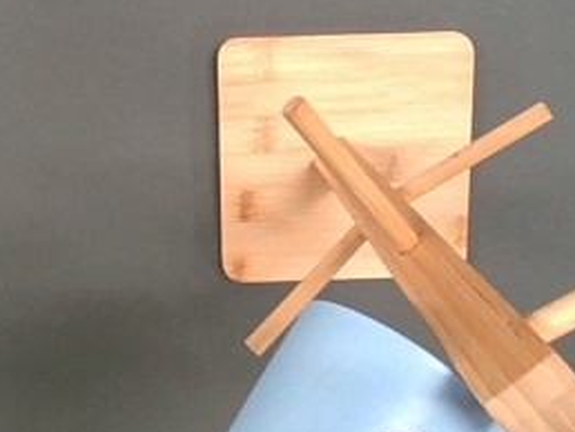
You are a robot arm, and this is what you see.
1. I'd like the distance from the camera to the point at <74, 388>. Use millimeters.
Somewhere near 594 mm.
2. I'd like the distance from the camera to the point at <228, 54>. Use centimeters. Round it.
Its depth is about 54 cm.
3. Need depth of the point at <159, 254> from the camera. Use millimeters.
That's 578 mm.
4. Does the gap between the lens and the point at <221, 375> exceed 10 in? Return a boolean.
true
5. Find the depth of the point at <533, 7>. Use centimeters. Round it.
Looks like 57 cm.
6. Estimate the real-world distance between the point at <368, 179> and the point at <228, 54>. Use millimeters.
Looks like 238 mm.
